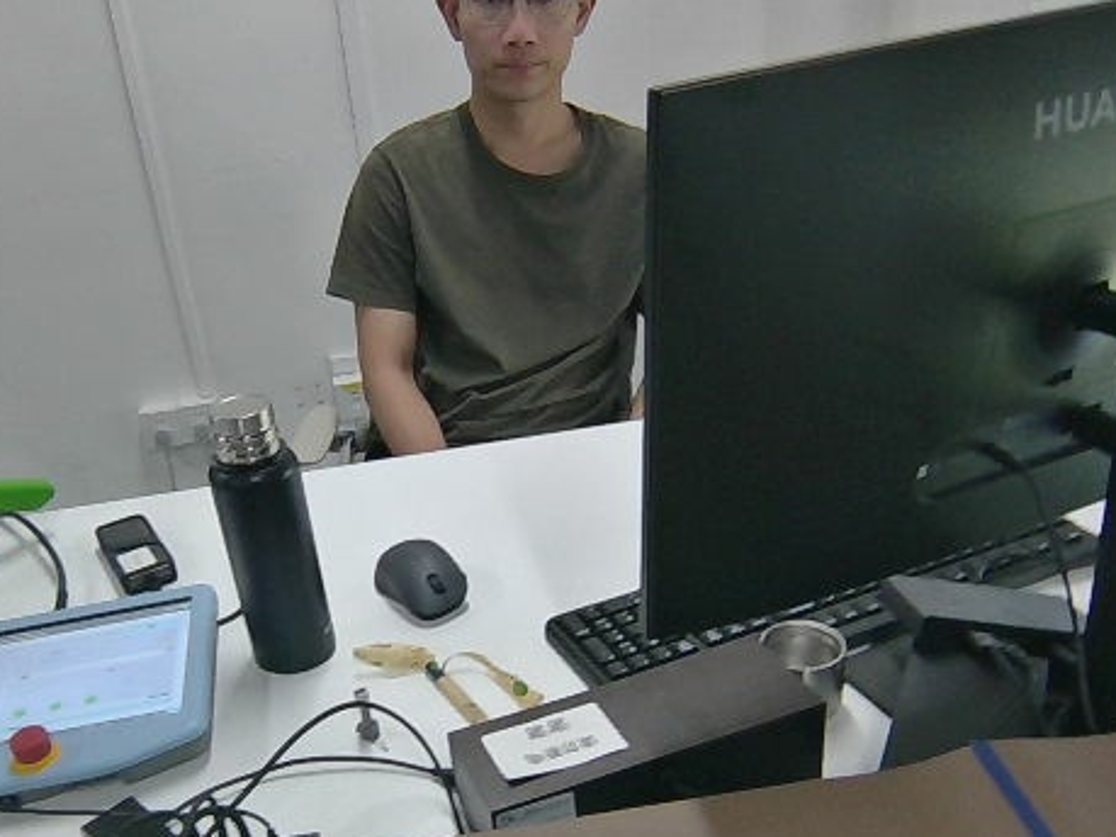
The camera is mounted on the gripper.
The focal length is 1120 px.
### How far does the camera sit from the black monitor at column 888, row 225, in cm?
The depth is 56.9cm.

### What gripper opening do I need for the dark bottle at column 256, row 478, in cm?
6.7cm

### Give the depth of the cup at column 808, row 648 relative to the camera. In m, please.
I'd estimate 0.798m.

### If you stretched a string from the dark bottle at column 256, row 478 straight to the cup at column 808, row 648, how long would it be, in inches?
Close to 16.5in.

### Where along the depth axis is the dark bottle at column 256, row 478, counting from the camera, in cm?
That's 83.8cm.

